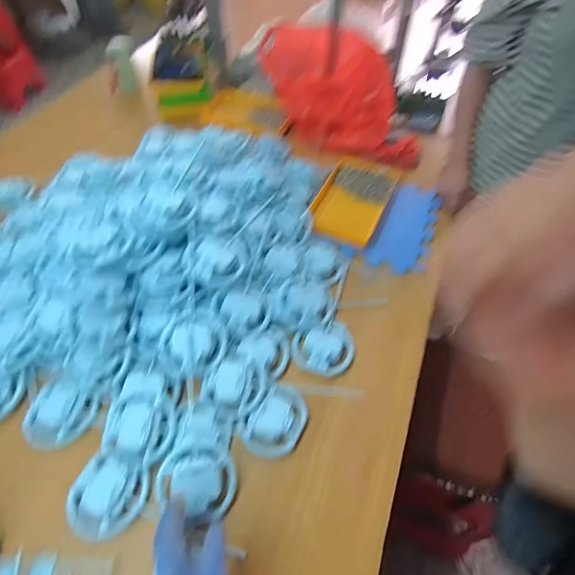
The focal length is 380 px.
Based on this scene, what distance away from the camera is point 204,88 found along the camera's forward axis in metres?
1.169

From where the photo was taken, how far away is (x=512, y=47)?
77.0cm

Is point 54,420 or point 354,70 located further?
point 354,70

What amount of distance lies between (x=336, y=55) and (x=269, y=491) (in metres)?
1.059

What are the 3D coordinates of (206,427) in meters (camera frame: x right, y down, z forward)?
(-0.120, 0.207, 0.556)

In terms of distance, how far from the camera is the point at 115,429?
21.24 inches

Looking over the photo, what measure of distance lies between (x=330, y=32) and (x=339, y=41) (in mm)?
34

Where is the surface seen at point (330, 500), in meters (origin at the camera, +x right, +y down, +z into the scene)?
(0.060, 0.299, 0.526)

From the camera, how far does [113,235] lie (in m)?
0.633

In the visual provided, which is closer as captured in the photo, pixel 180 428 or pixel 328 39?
pixel 180 428

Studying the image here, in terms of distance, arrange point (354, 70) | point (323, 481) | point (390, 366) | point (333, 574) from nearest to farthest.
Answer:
point (333, 574), point (323, 481), point (390, 366), point (354, 70)

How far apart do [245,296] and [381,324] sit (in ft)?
0.814

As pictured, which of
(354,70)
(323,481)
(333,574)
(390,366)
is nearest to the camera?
(333,574)

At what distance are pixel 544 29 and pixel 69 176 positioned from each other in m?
1.021

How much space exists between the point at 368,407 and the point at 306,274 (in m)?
0.269

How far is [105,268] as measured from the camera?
0.607 metres

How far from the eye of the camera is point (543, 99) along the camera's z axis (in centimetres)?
74.6

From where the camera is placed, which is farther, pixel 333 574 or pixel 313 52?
pixel 313 52

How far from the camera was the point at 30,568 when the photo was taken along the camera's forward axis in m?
0.466

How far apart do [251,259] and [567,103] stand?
693 mm

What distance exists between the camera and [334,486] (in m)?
0.535

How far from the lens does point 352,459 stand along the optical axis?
54.9 cm

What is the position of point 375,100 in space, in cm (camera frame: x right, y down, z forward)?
(24.2, -51.5, 103.5)
